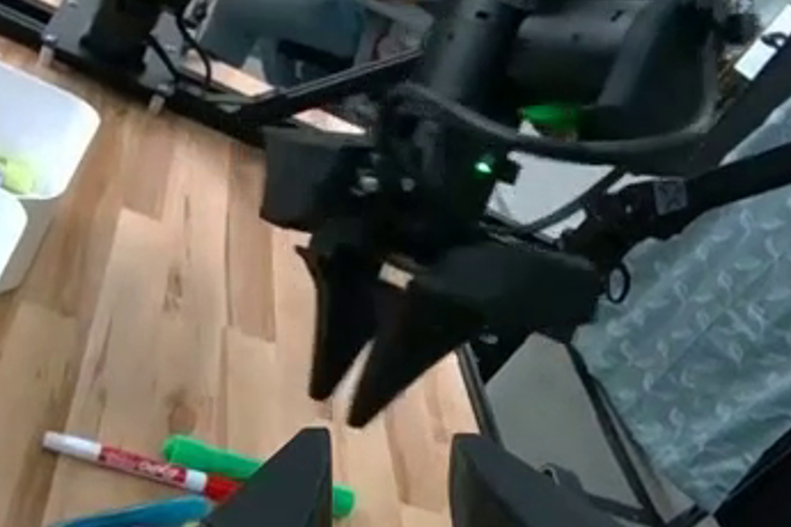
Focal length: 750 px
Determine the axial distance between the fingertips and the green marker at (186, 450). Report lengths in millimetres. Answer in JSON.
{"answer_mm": 279}
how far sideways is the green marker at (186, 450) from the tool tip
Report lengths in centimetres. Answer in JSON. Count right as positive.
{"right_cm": -9.7}
